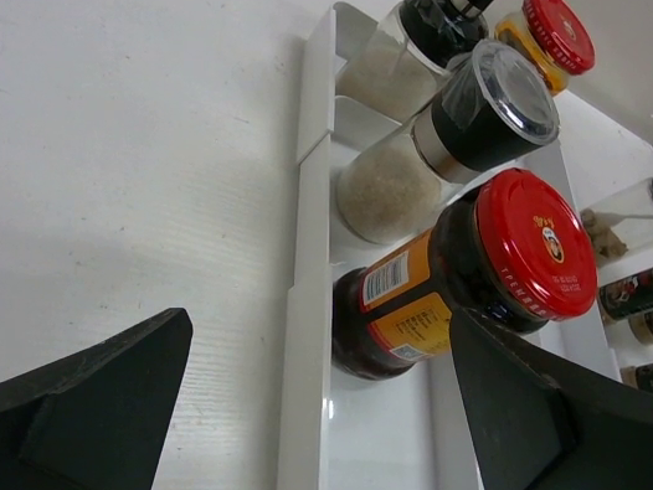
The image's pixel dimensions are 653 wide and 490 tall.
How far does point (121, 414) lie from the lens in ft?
0.342

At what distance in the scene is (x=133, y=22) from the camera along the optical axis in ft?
1.009

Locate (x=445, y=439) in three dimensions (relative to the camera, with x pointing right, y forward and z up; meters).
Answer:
(0.072, 0.286, -0.118)

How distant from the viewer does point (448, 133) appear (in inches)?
10.00

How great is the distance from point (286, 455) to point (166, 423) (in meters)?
0.116

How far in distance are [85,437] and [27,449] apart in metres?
0.016

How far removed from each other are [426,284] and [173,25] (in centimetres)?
24.5

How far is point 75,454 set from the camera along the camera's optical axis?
86 mm

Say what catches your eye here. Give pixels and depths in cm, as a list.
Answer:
- red-capped amber bottle [492,273]: 18.1 cm

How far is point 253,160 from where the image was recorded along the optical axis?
313 millimetres

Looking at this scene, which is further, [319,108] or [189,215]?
[319,108]

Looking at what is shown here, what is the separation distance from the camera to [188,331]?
15.3 cm

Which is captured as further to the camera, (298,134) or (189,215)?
(298,134)

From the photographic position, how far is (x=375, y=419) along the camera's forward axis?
27.7 centimetres

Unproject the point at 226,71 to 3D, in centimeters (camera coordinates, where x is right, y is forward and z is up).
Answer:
(-6.7, 33.3, 11.7)

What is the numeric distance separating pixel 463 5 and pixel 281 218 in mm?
168

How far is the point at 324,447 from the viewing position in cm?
20.9

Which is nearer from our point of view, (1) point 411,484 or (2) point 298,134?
(1) point 411,484
